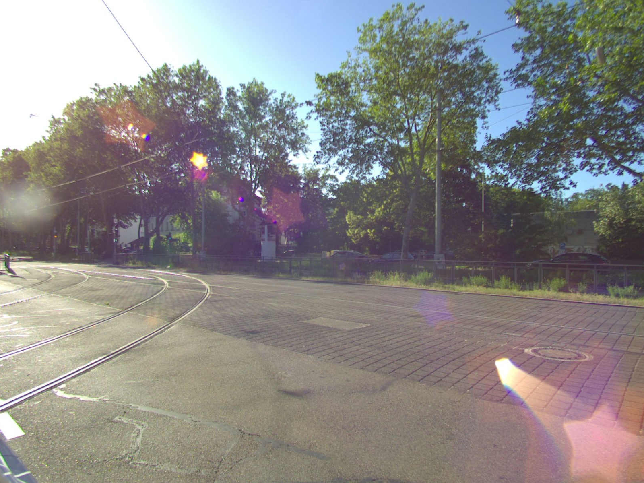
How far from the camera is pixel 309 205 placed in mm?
56181

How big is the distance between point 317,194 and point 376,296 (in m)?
50.5

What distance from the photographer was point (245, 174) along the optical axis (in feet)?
137

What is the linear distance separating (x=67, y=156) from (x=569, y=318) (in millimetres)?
51305

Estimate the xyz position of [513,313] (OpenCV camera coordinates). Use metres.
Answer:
(3.96, 1.45, 8.49)

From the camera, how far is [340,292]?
12286 mm

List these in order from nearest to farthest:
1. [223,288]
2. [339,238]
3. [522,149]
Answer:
[223,288] < [522,149] < [339,238]

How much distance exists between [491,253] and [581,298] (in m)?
10.7

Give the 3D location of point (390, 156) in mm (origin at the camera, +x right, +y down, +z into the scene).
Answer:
(5002, -6071, 29824)

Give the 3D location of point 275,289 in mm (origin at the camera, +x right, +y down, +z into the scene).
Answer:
(-1567, 1547, 13304)

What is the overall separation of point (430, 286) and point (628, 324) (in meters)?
6.67

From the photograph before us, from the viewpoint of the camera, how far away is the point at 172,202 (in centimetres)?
4725

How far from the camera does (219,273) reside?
70.4ft

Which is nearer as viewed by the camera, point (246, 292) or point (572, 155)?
point (246, 292)

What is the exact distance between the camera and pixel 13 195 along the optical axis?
67878 mm

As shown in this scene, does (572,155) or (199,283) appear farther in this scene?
(572,155)

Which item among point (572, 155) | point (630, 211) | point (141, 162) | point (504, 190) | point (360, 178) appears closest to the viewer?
point (572, 155)

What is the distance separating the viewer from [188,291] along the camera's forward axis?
12.5m

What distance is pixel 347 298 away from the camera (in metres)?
11.0

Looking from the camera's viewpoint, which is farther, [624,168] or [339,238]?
[339,238]

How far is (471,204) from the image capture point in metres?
51.1

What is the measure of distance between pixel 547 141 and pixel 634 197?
22.7 metres

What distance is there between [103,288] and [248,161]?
32.1 metres
